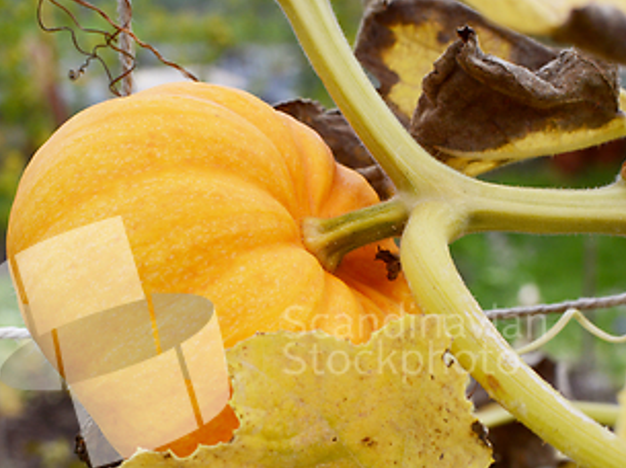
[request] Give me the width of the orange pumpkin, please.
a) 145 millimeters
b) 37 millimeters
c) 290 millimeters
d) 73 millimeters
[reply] a)
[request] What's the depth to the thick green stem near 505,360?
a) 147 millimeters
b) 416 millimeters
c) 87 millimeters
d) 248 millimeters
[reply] b)
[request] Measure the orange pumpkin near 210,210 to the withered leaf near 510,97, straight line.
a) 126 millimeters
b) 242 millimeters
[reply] a)
